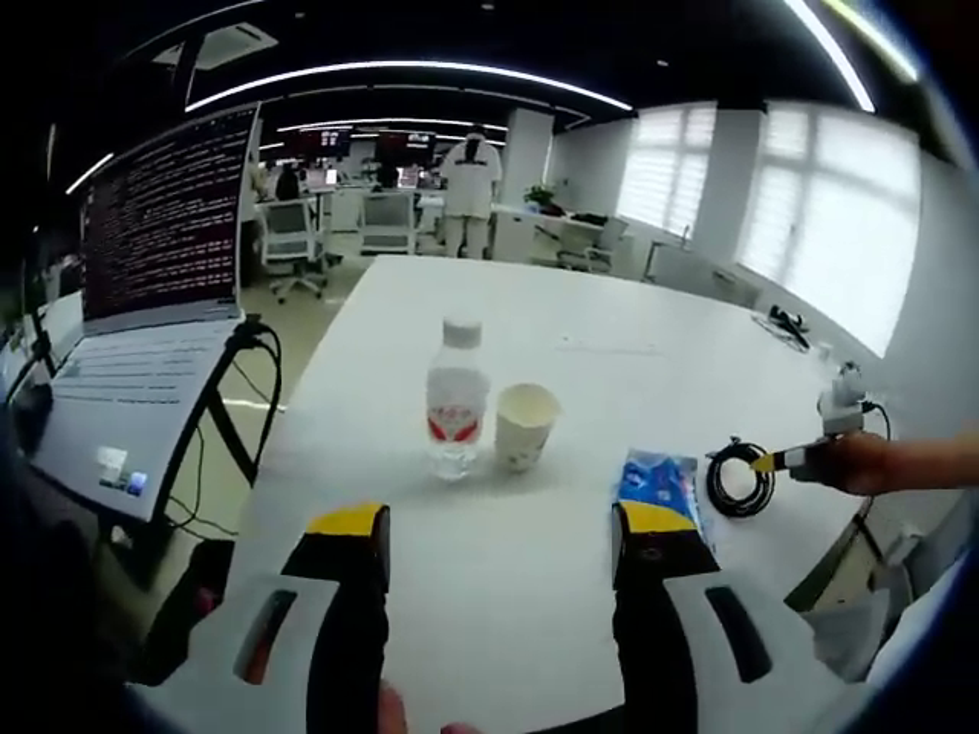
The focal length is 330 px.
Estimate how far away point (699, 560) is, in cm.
6.5
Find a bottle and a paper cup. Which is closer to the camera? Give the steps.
Bottle: pixel (456, 381), depth: about 26.8 cm
Paper cup: pixel (528, 409), depth: about 33.2 cm
Compare the depths: 26.8 < 33.2
Answer: bottle
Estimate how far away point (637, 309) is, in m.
0.93
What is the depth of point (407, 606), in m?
0.21
